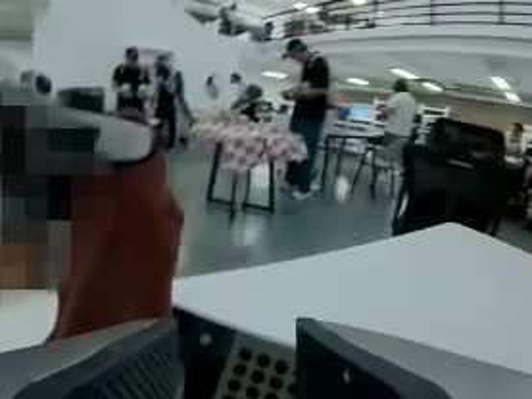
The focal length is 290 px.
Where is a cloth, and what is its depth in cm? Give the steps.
Pixel: (116, 240)
Edge pixels: (70, 240), (177, 255)
Size in pixels = sqrt((177 - 70)**2 + (255 - 240)**2) = 108 px
True size ~ 6.8 cm
Depth = focal length * true size / size in pixels = 290 * 6.8 / 108 = 18.3 cm
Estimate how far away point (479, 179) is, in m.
0.943
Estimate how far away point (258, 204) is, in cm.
293.6
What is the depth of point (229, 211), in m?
2.712
